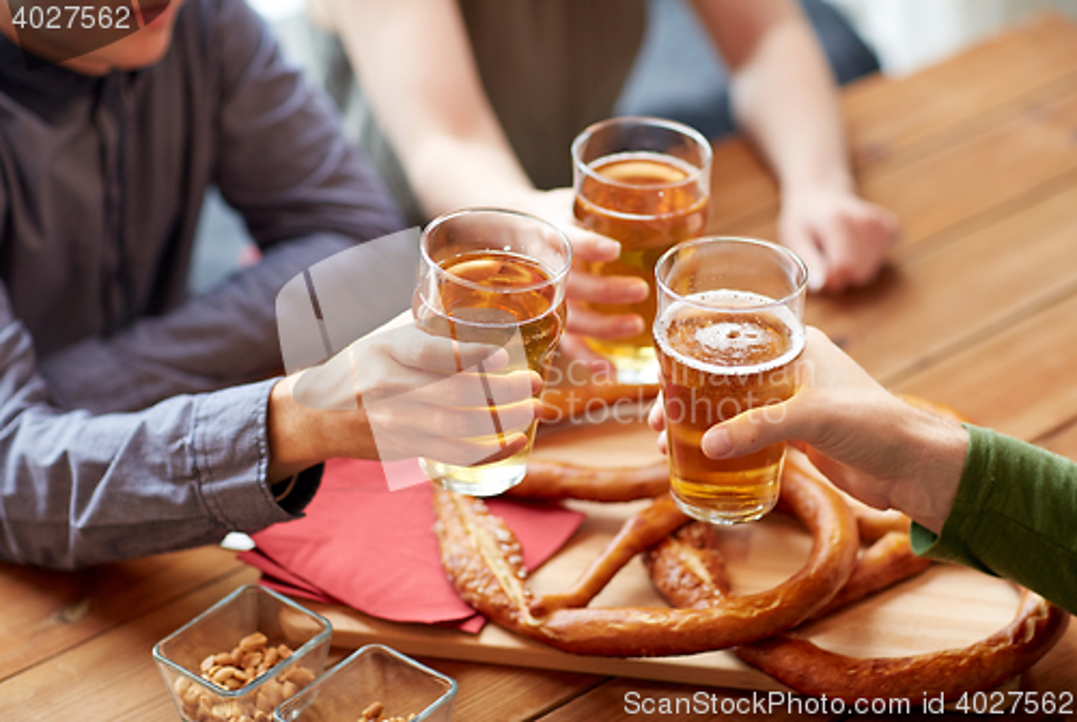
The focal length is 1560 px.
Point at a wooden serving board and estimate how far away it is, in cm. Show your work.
Pixel: (752, 570)
Edges: (319, 608), (1011, 602)
Apparent size = √((1011 - 319)² + (608 - 602)²) = 692 px
True size ≈ 38.7 cm
Distance from the camera = focal length · true size / apparent size = 1560 · 38.7 / 692 = 87.2 cm
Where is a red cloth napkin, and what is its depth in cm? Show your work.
Pixel: (390, 546)
Edges: (240, 554), (576, 529)
Apparent size = √((576 - 240)² + (554 - 529)²) = 337 px
True size ≈ 19.5 cm
Distance from the camera = focal length · true size / apparent size = 1560 · 19.5 / 337 = 90.3 cm
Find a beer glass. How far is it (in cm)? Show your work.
Pixel: (726, 365)
Edges: (718, 522), (733, 238)
Apparent size = √((733 - 718)² + (522 - 238)²) = 284 px
True size ≈ 14.4 cm
Distance from the camera = focal length · true size / apparent size = 1560 · 14.4 / 284 = 79.1 cm
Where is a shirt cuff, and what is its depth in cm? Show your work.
Pixel: (240, 460)
Edges: (220, 391), (259, 529)
Apparent size = √((259 - 220)² + (529 - 391)²) = 143 px
True size ≈ 7.9 cm
Distance from the camera = focal length · true size / apparent size = 1560 · 7.9 / 143 = 86.2 cm
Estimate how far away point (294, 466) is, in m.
0.86
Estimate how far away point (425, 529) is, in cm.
92.0
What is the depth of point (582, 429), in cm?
100.7
